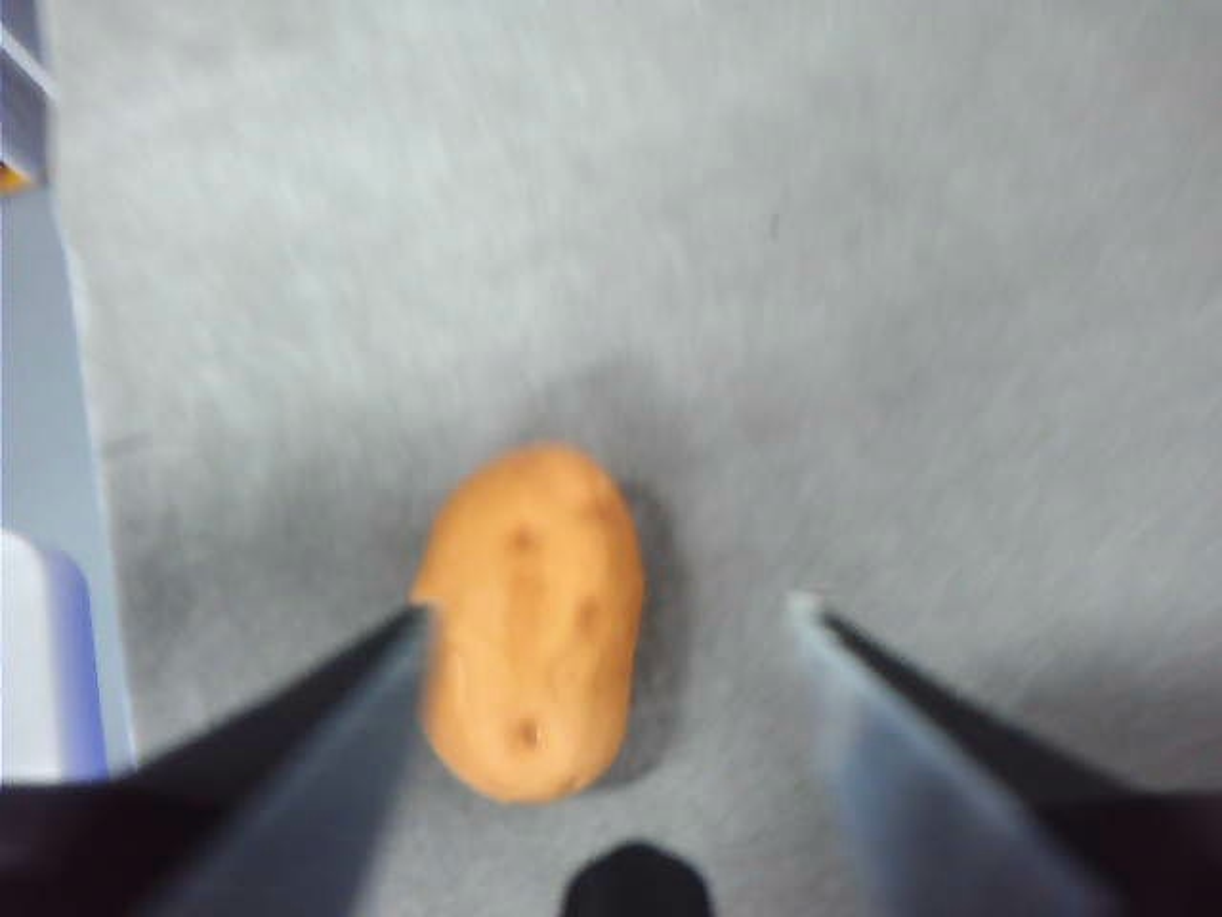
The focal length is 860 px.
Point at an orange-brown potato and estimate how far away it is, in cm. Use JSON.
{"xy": [531, 621], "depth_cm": 20.8}
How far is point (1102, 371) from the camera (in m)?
0.261
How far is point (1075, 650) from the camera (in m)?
0.235
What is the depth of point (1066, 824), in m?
0.065
